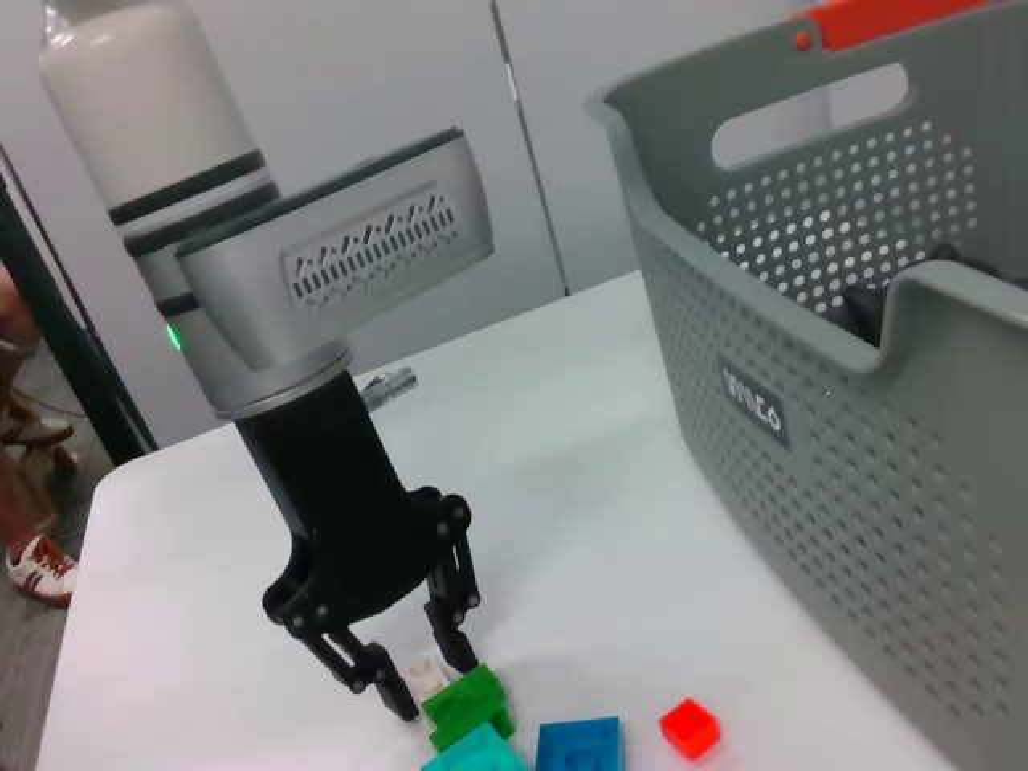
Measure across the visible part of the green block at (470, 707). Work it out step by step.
True size: about 3.1 cm
Edge pixels: (430, 717), (505, 699)
Size in pixels = sqrt((505 - 430)^2 + (717 - 699)^2) = 77 px
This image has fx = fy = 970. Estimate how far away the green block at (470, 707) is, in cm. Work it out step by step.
Depth = focal length * true size / size in pixels = 970 * 3.1 / 77 = 39.1 cm
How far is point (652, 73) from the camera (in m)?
0.476
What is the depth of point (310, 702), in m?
0.445
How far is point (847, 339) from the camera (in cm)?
28.3
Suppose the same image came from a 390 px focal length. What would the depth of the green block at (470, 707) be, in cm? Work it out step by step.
Depth = focal length * true size / size in pixels = 390 * 3.1 / 77 = 15.7 cm
